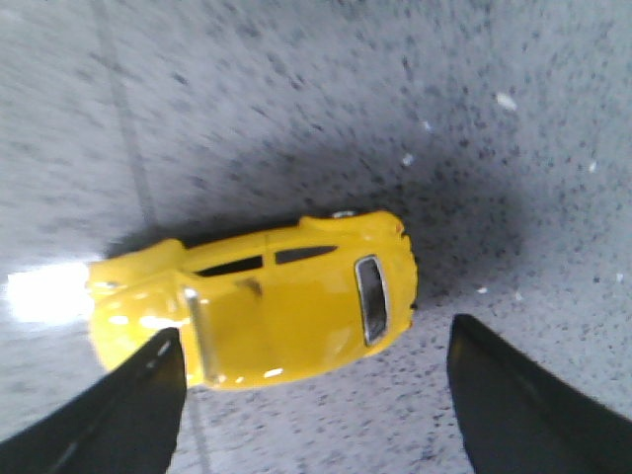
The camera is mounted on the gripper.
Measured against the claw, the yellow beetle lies left.
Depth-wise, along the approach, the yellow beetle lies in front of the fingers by 2 cm.
